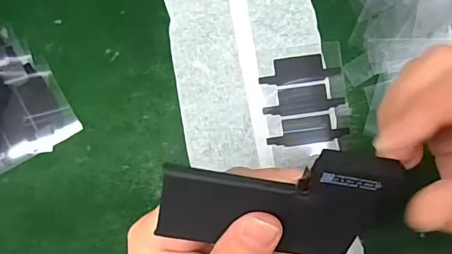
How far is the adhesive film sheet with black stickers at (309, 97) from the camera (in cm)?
28.1
